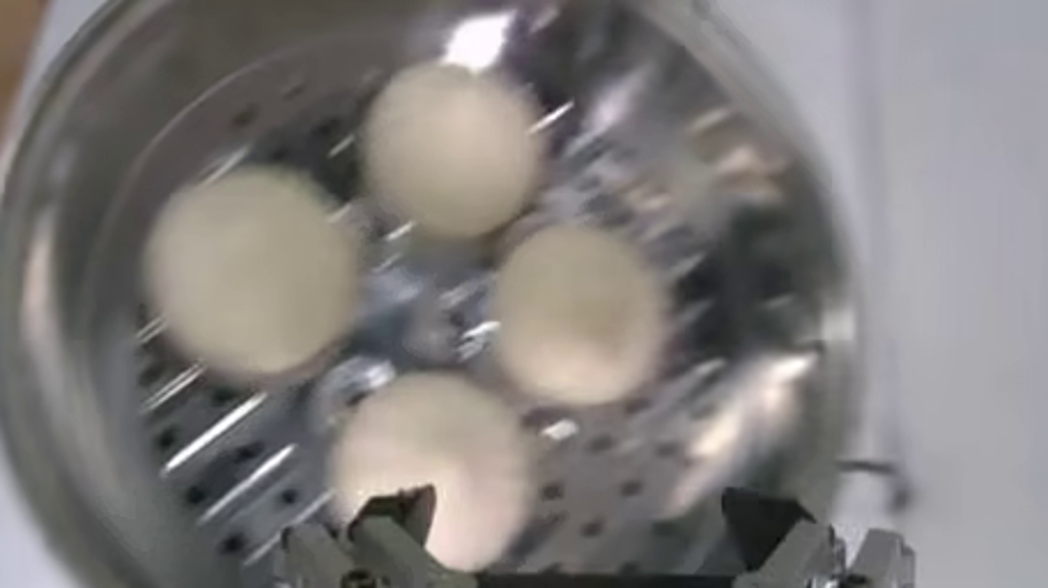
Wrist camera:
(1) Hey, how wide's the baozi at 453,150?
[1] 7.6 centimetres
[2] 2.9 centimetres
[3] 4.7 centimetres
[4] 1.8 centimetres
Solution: [1]
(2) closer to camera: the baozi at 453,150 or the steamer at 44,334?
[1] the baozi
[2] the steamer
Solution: [2]
